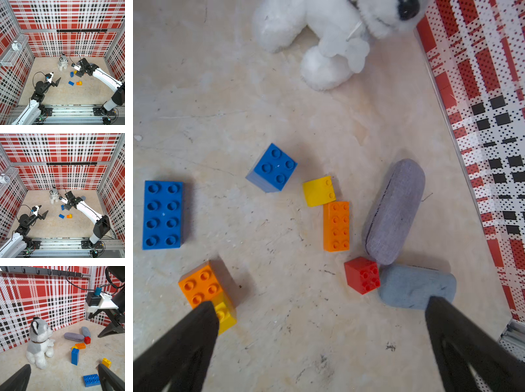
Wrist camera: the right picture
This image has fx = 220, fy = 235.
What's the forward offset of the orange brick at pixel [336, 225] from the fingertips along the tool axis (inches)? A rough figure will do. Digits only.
7

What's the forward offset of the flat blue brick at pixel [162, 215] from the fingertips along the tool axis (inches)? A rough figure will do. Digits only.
5

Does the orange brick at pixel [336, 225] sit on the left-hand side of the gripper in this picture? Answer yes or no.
no

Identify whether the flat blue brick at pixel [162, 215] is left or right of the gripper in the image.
left

